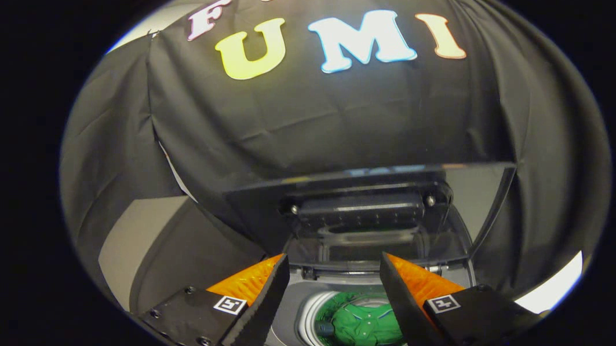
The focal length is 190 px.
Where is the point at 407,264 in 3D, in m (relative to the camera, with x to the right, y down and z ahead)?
(0.069, 0.076, 0.107)

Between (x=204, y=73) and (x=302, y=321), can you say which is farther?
(x=204, y=73)

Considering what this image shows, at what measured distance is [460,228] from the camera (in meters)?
0.188

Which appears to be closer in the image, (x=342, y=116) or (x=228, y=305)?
(x=228, y=305)

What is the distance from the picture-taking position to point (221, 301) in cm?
6.6

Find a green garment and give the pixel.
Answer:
(368, 327)

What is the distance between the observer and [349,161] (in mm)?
764

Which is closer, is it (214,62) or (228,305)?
(228,305)

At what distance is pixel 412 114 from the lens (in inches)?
24.35

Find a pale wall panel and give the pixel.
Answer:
(135, 240)

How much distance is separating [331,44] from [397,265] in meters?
0.769

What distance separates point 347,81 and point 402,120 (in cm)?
26.8

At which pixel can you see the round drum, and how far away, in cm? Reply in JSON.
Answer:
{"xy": [310, 315], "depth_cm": 29.8}

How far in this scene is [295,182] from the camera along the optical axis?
20.4 cm

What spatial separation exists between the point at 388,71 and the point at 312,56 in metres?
0.290

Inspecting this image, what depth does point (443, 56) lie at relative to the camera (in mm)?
463

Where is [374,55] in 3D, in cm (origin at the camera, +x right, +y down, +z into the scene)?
(21.5, -49.6, 53.1)

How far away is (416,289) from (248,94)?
0.841 metres

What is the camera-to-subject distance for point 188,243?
9.85 inches

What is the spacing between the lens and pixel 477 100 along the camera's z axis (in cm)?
52.4
